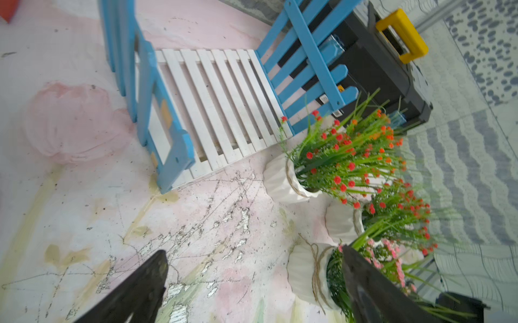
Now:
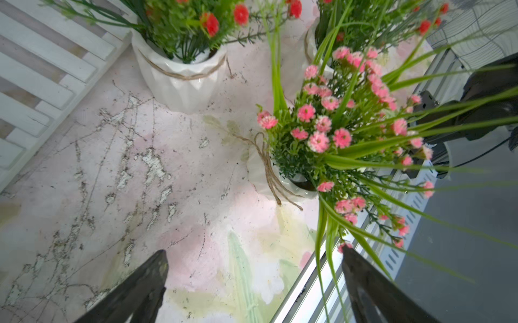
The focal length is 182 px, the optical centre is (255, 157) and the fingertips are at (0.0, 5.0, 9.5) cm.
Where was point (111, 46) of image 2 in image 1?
[262, 147]
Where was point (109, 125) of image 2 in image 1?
[236, 182]
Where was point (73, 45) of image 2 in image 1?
[248, 137]
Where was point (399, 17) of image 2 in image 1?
[411, 233]
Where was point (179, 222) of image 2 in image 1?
[239, 267]
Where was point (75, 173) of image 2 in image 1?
[209, 198]
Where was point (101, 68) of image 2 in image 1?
[252, 153]
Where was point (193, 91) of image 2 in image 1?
[294, 198]
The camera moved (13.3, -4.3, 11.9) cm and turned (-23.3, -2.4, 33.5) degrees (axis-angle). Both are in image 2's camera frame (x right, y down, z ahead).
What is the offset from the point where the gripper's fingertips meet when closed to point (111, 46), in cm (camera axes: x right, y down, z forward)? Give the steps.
In image 1: (262, 147)
Lens distortion: small
Without the rotation = (262, 147) rotated by (23.3, 2.4, -33.5) degrees = (240, 66)
Parallax in x = 240 − 111 = 129 px
Pixels from centre = 240 − 255 = -15 px
Depth = (focal length × move right − pixels from centre × move ahead) / parallax = (182 × 13.3 − (-15) × 11.9) / 129 = (2420.6 − (-178.5)) / 129 = 2599.1 / 129 = 20.1 cm
Right of the camera ≈ -16.1 cm
Down from the camera ≈ -11.5 cm
Offset = (right, down, depth) − fingertips = (-16.1, -11.5, 20.1) − (0.0, 5.0, 9.5) = (-16.1, -16.5, 10.6) cm
Between the fingers? no
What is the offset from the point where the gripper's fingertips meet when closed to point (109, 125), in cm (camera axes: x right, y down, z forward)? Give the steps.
In image 1: (236, 182)
Lens distortion: small
Without the rotation = (236, 182) rotated by (23.3, 2.4, -33.5) degrees = (239, 115)
Parallax in x = 239 − 109 = 130 px
Pixels from centre = 239 − 255 = -16 px
Depth = (focal length × move right − pixels from centre × move ahead) / parallax = (182 × 13.3 − (-16) × 11.9) / 130 = (2420.6 − (-190.4)) / 130 = 2611 / 130 = 20.1 cm
Right of the camera ≈ -16.2 cm
Down from the camera ≈ -3.3 cm
Offset = (right, down, depth) − fingertips = (-16.2, -3.3, 20.1) − (0.0, 5.0, 9.5) = (-16.2, -8.3, 10.6) cm
Between the fingers? no
